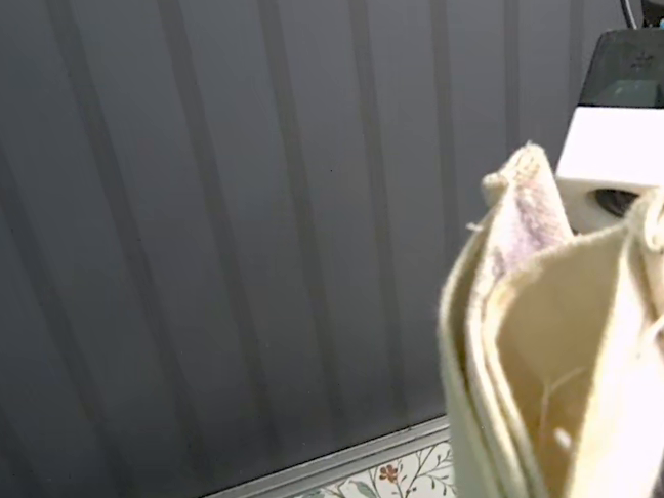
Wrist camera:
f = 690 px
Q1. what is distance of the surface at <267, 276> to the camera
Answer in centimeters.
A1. It's 57.0 cm away.

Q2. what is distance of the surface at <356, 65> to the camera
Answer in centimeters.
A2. It's 49.7 cm away.

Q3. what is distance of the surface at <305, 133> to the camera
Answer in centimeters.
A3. It's 51.6 cm away.

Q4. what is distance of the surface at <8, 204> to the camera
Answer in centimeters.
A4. It's 50.8 cm away.

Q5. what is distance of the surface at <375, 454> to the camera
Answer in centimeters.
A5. It's 63.4 cm away.

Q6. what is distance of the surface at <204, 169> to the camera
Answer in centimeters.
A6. It's 51.8 cm away.

